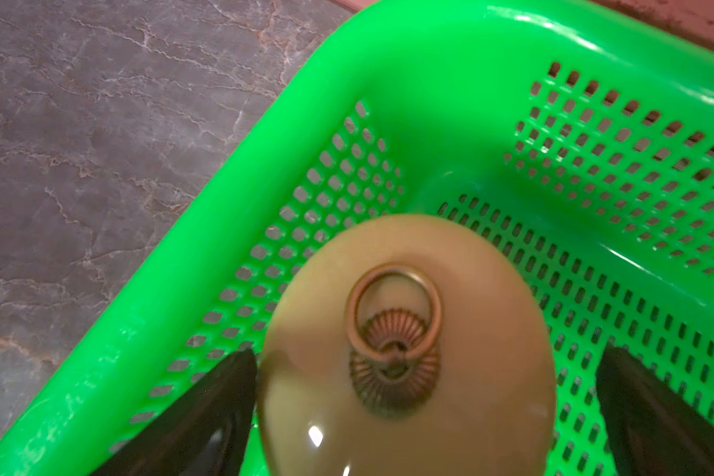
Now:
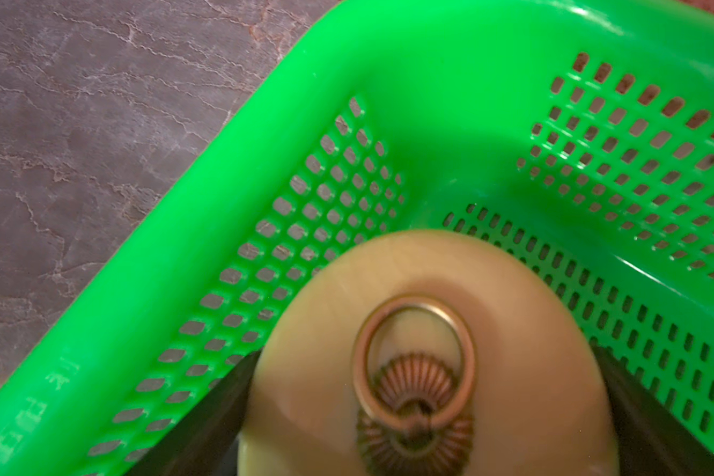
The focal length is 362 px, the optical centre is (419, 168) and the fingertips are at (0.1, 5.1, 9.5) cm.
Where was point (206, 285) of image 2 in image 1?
[239, 260]
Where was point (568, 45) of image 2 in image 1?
[544, 56]
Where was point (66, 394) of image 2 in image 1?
[135, 345]
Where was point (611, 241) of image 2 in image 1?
[587, 225]
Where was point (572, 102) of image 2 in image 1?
[549, 104]
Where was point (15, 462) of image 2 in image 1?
[98, 396]
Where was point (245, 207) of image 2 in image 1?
[271, 195]
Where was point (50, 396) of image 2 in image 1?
[123, 345]
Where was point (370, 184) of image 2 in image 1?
[374, 177]
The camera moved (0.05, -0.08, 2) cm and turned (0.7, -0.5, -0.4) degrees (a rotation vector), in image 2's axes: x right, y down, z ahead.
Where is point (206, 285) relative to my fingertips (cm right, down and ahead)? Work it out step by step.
Same point in image 1: (239, 260)
Lens distortion: small
Without the rotation = (239, 260) rotated by (-0.7, 0.5, 0.4) degrees = (242, 263)
Parallax in x = 242 - 206 = 36 px
Pixels from centre = 242 - 419 = -177 px
Depth = (focal length · move right - pixels from centre · move ahead) / parallax = (362 · 0.05 - (-177) · 2) / 36 = (18.1 - (-354)) / 36 = 372.1 / 36 = 10.3 cm
Right of the camera ≈ -6.1 cm
Down from the camera ≈ 3.1 cm
From the fingertips = (right, down, depth) - fingertips = (-6.1, 3.1, 10.3) - (0.1, 5.1, 9.5) = (-6.2, -2.0, 0.8) cm
Between the fingers? no
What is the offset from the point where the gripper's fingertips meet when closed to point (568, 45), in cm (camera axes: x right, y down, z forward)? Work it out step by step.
Same point in image 1: (544, 56)
Lens distortion: small
Without the rotation = (544, 56) rotated by (-0.7, 0.5, 0.4) degrees = (548, 61)
Parallax in x = 548 - 568 = -20 px
Pixels from centre = 548 - 419 = 129 px
Depth = (focal length · move right - pixels from centre · move ahead) / parallax = (362 · 0.05 - 129 · 2) / (-20) = (18.1 - 258) / (-20) = -239.9 / (-20) = 12.0 cm
Right of the camera ≈ 4.9 cm
Down from the camera ≈ -3.8 cm
From the fingertips = (right, down, depth) - fingertips = (4.9, -3.8, 12.0) - (0.1, 5.1, 9.5) = (4.8, -8.9, 2.5) cm
Between the fingers? no
